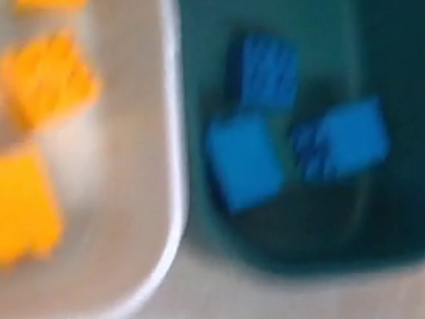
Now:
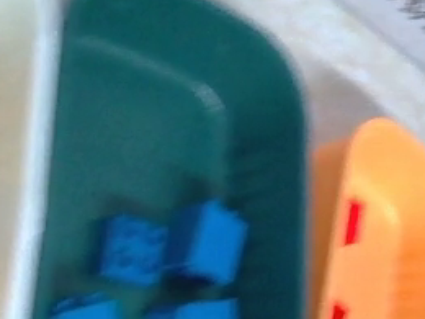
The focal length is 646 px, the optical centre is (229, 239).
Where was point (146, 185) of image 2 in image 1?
[271, 5]
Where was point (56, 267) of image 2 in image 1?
[199, 96]
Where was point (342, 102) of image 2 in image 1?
out of view
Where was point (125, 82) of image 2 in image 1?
out of view
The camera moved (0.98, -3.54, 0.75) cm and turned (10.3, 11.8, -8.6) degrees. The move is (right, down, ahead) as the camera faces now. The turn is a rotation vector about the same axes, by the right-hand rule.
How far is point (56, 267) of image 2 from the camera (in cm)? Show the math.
Same point in image 1: (199, 96)
Lens distortion: small
With the camera's turn undone = (199, 96) rotated by (-10.3, -11.8, 8.6) degrees = (78, 199)
Disparity in y = 199 - 267 = -68 px
Pixels from centre = 199 - 239 = -40 px
Depth = (focal length * move down - pixels from centre * move ahead) / disparity = (646 * (-3.54) - (-40) * 0.75) / (-68) = (-2286.84 - (-30)) / (-68) = -2256.84 / (-68) = 33.2 cm
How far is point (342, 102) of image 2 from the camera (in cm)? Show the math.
Same point in image 1: out of view, so can't triangulate
Depth ≈ 52.6 cm
